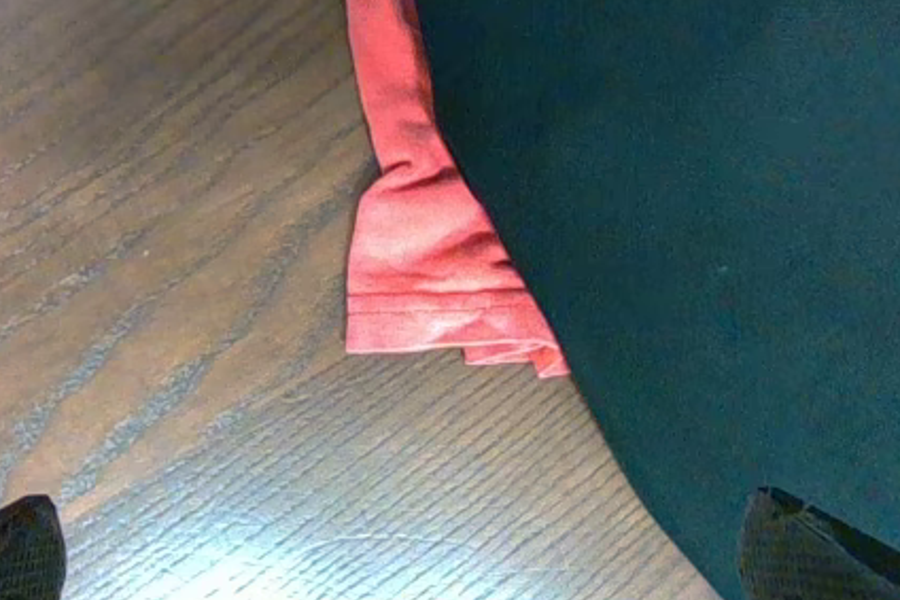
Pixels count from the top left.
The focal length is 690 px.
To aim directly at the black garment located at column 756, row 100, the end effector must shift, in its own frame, up.
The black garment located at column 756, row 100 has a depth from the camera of 9.4 inches.
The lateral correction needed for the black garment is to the right.
